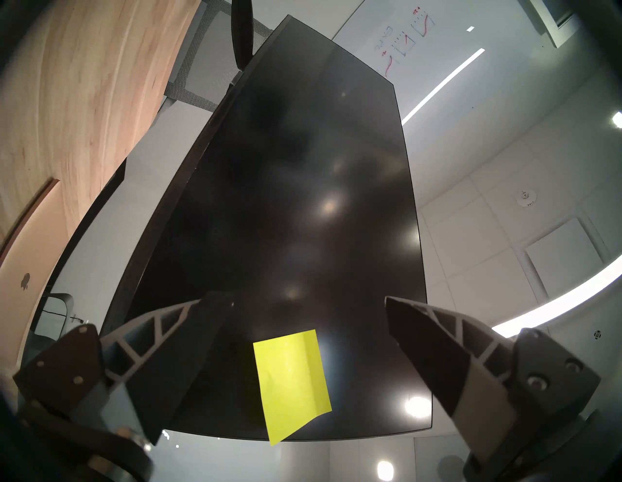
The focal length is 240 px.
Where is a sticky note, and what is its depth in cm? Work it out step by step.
Location: (292, 383)
Edge pixels: (282, 336), (301, 427)
Size in the image = √((301 − 282)² + (427 − 336)²) = 93 px
Physical size ≈ 7.7 cm
Distance from the camera = focal length × physical size ÷ size in the image = 240 × 7.7 ÷ 93 = 19.9 cm
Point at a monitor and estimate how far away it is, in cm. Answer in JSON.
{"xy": [286, 201], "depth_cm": 27.6}
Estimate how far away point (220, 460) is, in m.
1.640
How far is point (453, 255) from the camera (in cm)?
201.3
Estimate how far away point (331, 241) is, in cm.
28.6
